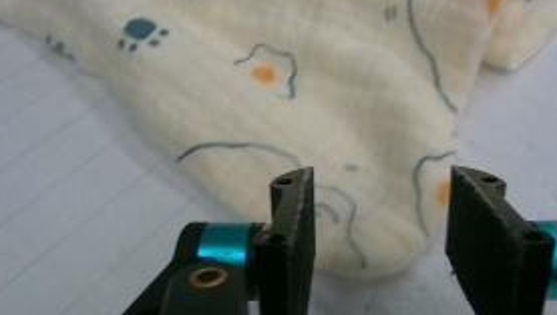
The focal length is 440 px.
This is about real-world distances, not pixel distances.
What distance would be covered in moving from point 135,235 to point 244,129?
0.047m

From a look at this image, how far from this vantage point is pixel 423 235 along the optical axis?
0.103 meters

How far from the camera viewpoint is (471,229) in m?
0.082

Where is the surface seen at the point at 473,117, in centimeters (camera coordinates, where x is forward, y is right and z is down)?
(15.0, 7.0, -1.5)

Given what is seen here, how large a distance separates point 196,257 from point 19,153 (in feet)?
0.374

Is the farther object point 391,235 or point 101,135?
point 101,135

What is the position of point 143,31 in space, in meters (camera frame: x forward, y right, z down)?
(0.172, -0.049, -0.046)

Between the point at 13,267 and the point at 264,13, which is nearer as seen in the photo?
the point at 13,267

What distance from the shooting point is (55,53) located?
192mm

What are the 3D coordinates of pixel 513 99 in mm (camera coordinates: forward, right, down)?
(153, 87, -22)

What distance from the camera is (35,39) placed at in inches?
7.84

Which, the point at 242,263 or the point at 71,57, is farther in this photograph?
the point at 71,57

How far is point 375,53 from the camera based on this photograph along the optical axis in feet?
0.460

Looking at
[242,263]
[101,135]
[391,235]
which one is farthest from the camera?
[101,135]

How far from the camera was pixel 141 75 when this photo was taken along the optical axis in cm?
16.2

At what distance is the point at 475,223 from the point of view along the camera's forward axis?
0.080 m

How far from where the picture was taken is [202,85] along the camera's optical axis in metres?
0.141

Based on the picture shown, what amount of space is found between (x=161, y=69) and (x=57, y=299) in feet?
0.253

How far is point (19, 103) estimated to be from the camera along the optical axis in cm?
17.7

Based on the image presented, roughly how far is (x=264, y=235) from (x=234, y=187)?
4.8 cm

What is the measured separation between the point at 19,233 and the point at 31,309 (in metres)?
0.026

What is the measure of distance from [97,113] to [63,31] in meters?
0.047

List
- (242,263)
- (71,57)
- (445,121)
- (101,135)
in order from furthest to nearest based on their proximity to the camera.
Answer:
(71,57)
(101,135)
(445,121)
(242,263)
